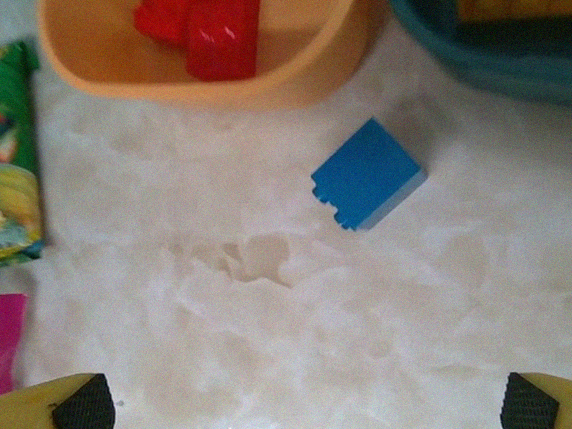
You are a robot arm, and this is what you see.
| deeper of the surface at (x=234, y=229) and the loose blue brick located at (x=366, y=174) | surface at (x=234, y=229) |
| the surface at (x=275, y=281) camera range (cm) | 24 |
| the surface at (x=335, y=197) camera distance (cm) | 20 |
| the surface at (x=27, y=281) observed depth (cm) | 31 |
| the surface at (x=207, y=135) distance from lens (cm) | 27 |
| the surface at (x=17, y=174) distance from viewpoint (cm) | 30 |
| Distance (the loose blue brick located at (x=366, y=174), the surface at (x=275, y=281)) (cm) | 8 |
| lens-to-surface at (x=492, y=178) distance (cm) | 21 |
